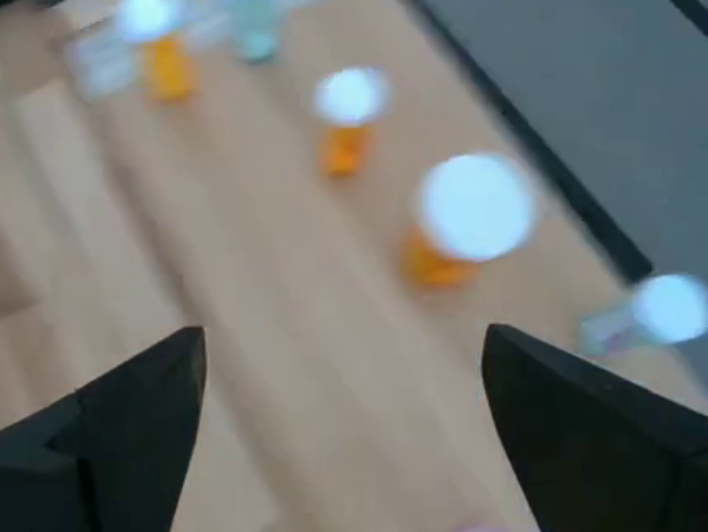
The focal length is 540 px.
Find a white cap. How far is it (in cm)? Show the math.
Position in the image: (476, 197)
Edges: (419, 207), (534, 207)
Size in the image = 534 - 419 = 115 px
Physical size: about 4.7 cm
Distance from the camera = focal length * physical size / size in the image = 540 * 4.7 / 115 = 22.1 cm
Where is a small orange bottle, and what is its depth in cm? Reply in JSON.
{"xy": [150, 7], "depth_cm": 25.5}
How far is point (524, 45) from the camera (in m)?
1.561
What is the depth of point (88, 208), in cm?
44.9
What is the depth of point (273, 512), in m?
0.379
